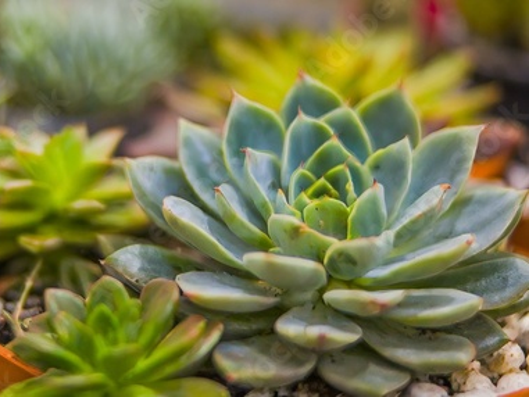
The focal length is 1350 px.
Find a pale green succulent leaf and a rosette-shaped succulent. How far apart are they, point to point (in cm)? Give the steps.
Pale green succulent leaf: pixel (418, 347), depth ~ 39.6 cm
Rosette-shaped succulent: pixel (49, 201), depth ~ 46.5 cm
Difference across the image ~ 12.3 cm
Depth difference = 46.5 - 39.6 = 6.9 cm
Distance = sqrt(difference across the image**2 + depth difference**2) = sqrt(12.3**2 + 6.9**2) = 14.1 cm
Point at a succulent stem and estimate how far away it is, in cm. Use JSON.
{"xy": [24, 299], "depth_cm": 45.0}
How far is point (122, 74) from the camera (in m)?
0.681
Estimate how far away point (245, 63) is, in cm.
61.6
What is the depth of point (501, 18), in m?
0.661
